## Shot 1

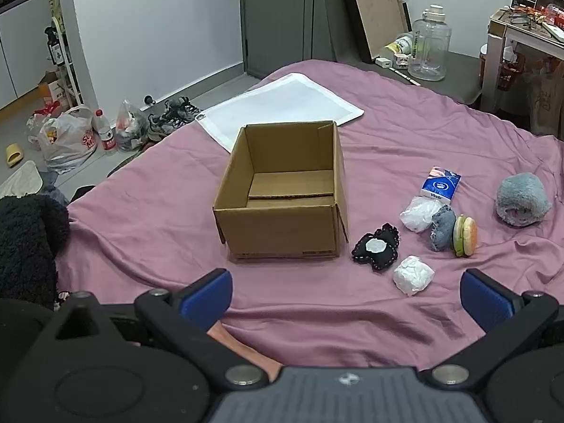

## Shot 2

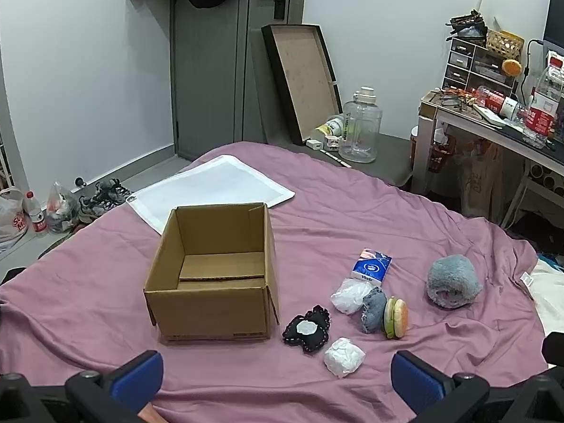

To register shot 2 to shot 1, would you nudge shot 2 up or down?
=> Up.
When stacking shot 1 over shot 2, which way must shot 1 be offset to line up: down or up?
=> Down.
